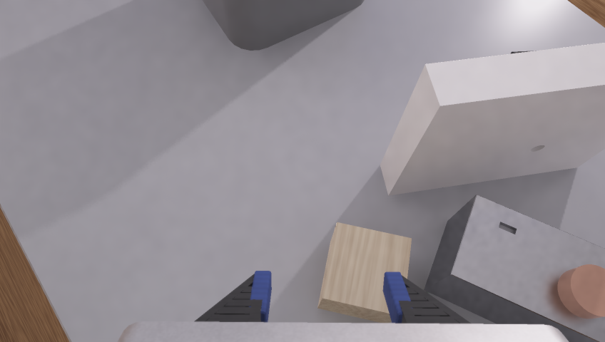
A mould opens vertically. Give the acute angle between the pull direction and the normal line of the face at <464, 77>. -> 0 degrees.
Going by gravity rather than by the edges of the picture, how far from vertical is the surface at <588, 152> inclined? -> 0 degrees.
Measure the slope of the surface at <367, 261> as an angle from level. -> 0 degrees.
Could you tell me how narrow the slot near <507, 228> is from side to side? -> 0.005m.
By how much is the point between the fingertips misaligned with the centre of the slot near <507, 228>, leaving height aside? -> 0.149m.
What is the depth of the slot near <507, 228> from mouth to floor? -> 0.004m.
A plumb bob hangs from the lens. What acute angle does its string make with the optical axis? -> 25 degrees.
